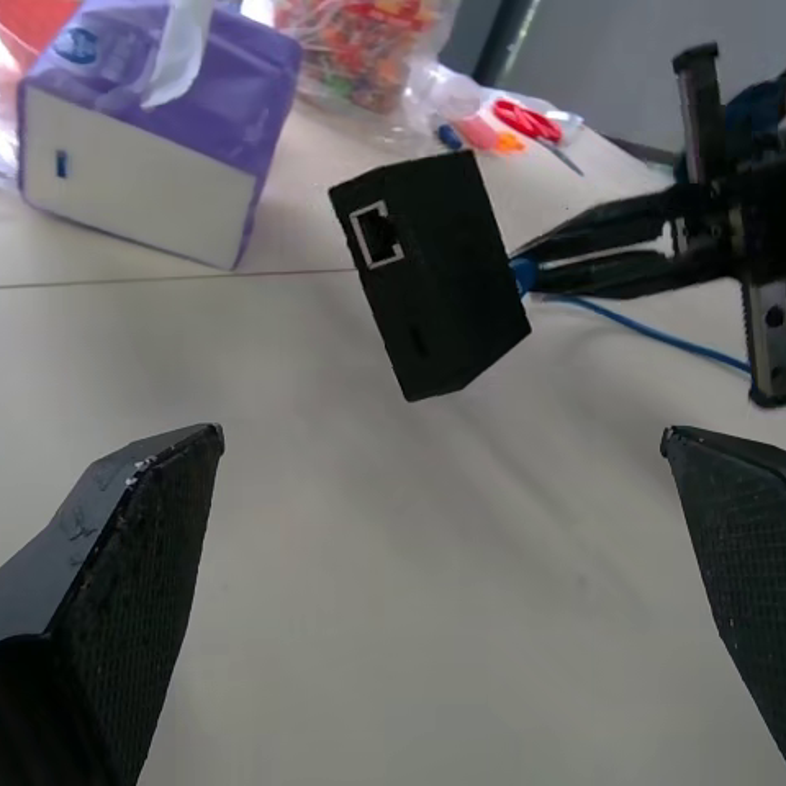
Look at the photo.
The small black box at <426, 246> width?
Best guess: 4.5 cm.

what length is the small black box at <426, 246>
About 6.4 cm.

Along the viewing direction, how far away is the small black box at <426, 246>?
Around 17.6 cm.

